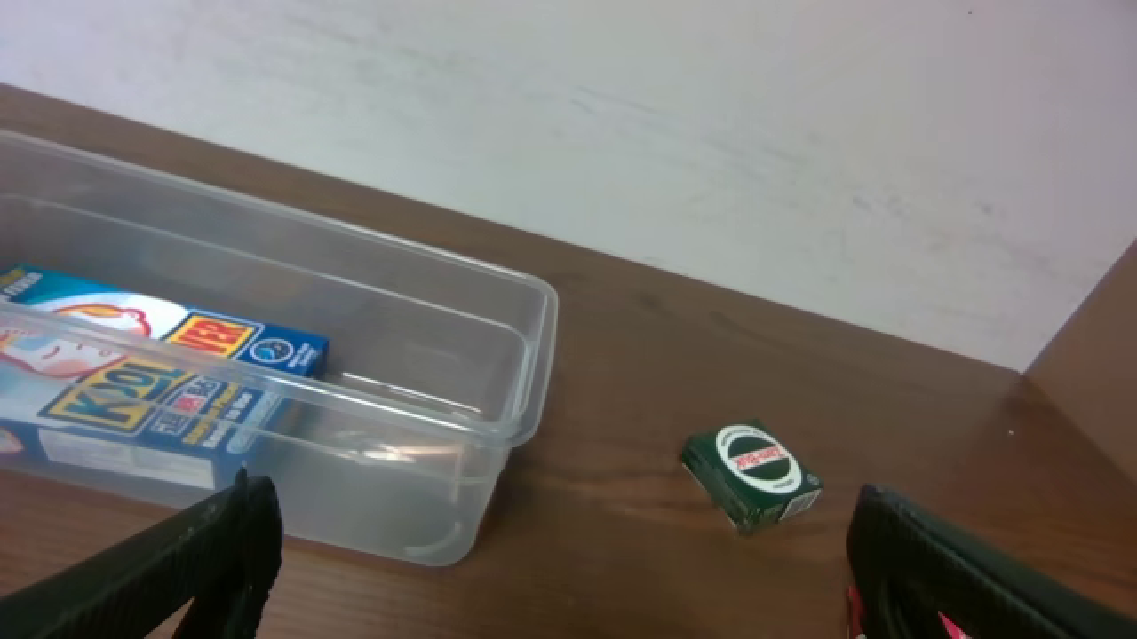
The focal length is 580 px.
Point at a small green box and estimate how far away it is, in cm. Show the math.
Location: (752, 476)
Opposite edges: (718, 432), (787, 515)
Size in the image = sqrt((787 - 718)**2 + (515 - 432)**2) = 108 px
True size ~ 6.1 cm
Distance = focal length * true size / size in the image = 580 * 6.1 / 108 = 32.8 cm
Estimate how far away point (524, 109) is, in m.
0.554
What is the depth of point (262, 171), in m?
0.561
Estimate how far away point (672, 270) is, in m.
0.626
